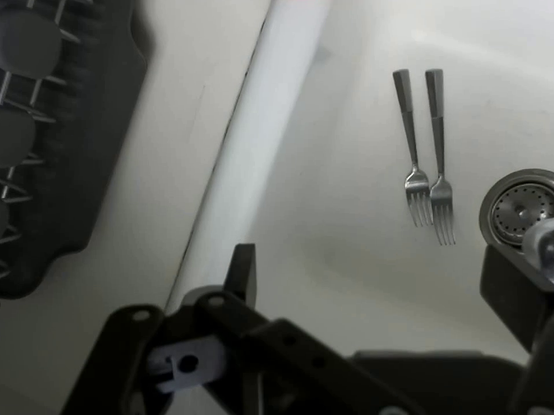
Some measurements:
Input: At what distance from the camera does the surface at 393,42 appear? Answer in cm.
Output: 50cm.
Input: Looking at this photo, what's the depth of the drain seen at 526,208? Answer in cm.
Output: 49cm.
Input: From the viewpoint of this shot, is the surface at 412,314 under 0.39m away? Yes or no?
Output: No.
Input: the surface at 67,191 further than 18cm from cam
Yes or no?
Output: Yes.
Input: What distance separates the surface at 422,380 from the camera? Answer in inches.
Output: 3in.
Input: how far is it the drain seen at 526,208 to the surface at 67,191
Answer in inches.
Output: 19in.
